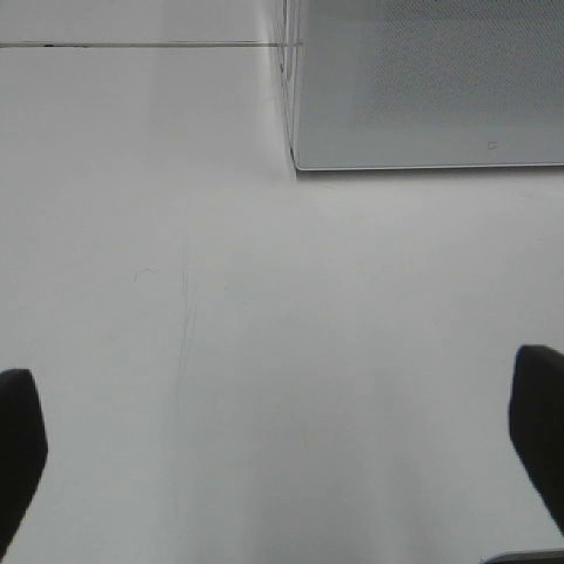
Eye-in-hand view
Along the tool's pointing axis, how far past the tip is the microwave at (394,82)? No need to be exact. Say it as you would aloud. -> Fifteen inches.
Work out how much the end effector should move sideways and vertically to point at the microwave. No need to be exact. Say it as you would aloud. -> Right four inches, then up one inch.
